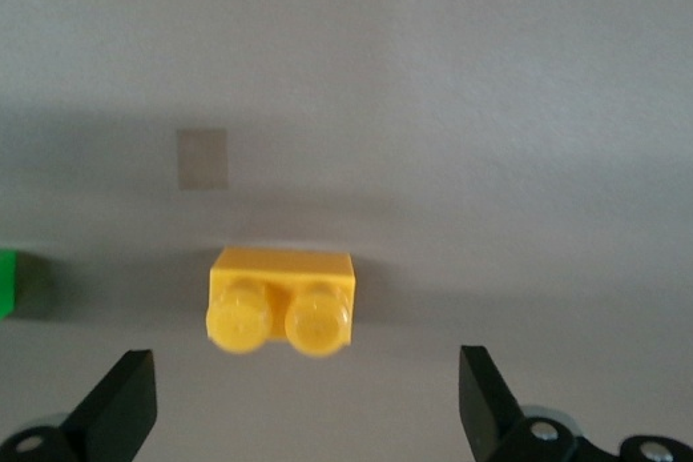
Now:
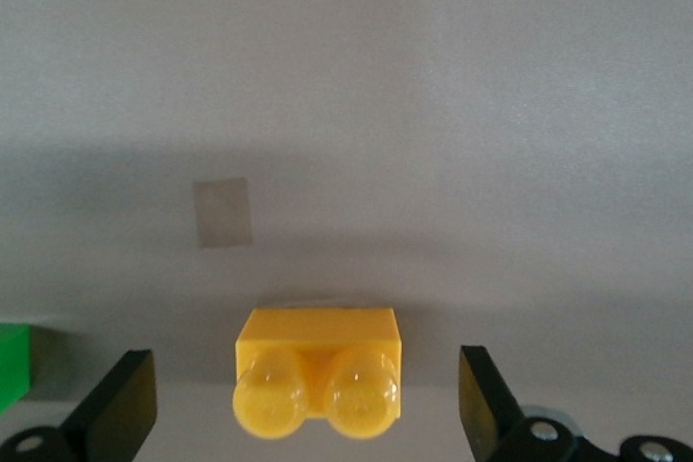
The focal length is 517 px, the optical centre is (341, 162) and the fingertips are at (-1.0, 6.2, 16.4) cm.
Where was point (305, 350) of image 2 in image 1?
[270, 282]
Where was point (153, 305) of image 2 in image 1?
[133, 238]
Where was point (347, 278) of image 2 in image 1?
[312, 226]
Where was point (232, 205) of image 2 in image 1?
[211, 153]
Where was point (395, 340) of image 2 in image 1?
[350, 279]
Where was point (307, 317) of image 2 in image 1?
[274, 256]
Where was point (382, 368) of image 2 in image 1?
[337, 300]
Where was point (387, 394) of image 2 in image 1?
[340, 320]
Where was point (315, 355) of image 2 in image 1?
[279, 286]
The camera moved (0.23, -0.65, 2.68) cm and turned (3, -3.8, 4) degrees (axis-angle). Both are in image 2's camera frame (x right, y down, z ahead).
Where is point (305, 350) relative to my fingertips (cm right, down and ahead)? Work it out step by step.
Same point in image 1: (270, 282)
Lens distortion: small
Corrected for the turn = (270, 282) rotated by (-3, 3.8, -4) degrees = (313, 314)
Shift in y = 314 - 350 = -36 px
Pixels from centre = 314 - 162 = 152 px
Depth = (focal length * move down - pixels from centre * move ahead) / shift = (517 * (-0.65) - 152 * 2.68) / (-36) = (-336.05 - 407.36) / (-36) = -743.41 / (-36) = 20.7 cm
Right of the camera = (x - centre x) * depth / focal length = (305 - 341) * 20.7 / 517 = -1.4 cm
Down from the camera = (y - centre y) * depth / focal length = (350 - 162) * 20.7 / 517 = 7.5 cm
From the fingertips = (right, down, depth) - fingertips = (-1.4, 7.5, 20.7) - (-1.0, 6.2, 16.4) = (-0.4, 1.3, 4.3) cm
If I closed now, would that point be between the fingertips? no
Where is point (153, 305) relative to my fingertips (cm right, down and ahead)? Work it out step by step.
Same point in image 1: (133, 238)
Lens distortion: small
Corrected for the turn = (133, 238) rotated by (-3, 3.8, -4) degrees = (177, 277)
Shift in y = 277 - 305 = -28 px
Pixels from centre = 277 - 162 = 115 px
Depth = (focal length * move down - pixels from centre * move ahead) / shift = (517 * (-0.65) - 115 * 2.68) / (-28) = (-336.05 - 308.2) / (-28) = -644.25 / (-28) = 23.0 cm
Right of the camera = (x - centre x) * depth / focal length = (153 - 341) * 23.0 / 517 = -8.4 cm
Down from the camera = (y - centre y) * depth / focal length = (305 - 162) * 23.0 / 517 = 6.4 cm
From the fingertips = (right, down, depth) - fingertips = (-8.4, 6.4, 23.0) - (-1.0, 6.2, 16.4) = (-7.4, 0.2, 6.6) cm
If I closed now, would that point be between the fingertips? no
